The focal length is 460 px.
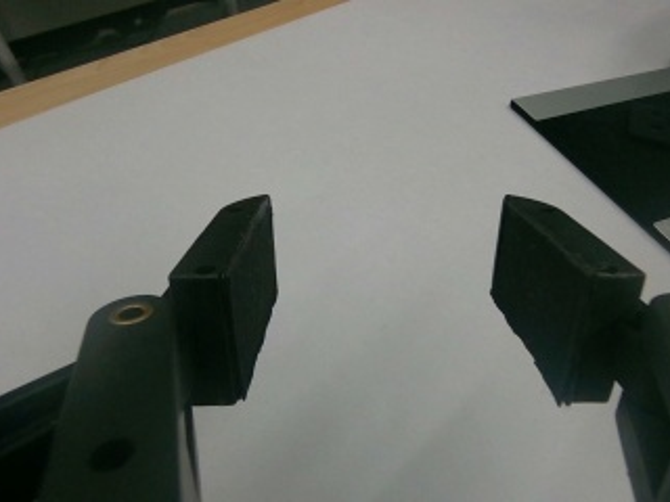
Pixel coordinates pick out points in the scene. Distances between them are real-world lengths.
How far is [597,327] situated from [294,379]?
0.416 ft

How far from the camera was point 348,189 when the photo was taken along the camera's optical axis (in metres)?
0.26

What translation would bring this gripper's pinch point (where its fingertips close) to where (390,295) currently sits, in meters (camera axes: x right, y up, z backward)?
(0.015, -0.025, -0.099)

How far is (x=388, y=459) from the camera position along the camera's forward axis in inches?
6.24

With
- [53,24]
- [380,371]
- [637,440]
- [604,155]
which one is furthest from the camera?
[53,24]

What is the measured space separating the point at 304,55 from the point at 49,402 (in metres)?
0.35

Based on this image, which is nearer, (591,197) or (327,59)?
(591,197)

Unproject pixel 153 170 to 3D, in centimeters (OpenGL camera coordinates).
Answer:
(-10.5, 4.7, -27.1)

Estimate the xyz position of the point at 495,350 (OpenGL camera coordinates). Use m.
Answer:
(0.067, -0.041, -0.186)

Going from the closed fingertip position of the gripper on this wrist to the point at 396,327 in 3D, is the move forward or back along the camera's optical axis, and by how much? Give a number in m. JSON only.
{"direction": "forward", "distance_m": 0.087}

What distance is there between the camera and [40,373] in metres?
0.18

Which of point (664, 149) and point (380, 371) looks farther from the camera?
point (664, 149)

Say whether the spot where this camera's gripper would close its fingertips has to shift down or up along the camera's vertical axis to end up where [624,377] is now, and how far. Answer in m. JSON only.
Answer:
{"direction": "down", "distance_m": 0.026}

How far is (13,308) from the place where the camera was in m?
0.21

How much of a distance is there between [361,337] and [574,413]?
0.286ft

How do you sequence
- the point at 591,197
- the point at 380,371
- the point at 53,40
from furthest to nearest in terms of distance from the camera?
the point at 53,40 → the point at 591,197 → the point at 380,371

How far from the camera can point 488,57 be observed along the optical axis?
1.185 feet

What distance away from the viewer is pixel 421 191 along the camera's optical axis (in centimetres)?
25.3

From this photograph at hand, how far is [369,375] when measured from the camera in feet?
0.59

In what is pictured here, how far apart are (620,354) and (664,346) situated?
0.01 m

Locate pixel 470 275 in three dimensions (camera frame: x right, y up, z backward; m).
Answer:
(0.064, -0.011, -0.213)

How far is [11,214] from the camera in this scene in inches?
9.77

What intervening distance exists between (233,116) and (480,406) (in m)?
0.24

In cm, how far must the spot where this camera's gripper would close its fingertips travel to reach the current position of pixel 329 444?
9.3

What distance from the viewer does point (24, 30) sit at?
53.88 inches

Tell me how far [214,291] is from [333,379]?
0.11 meters

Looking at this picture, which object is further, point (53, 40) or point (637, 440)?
point (53, 40)
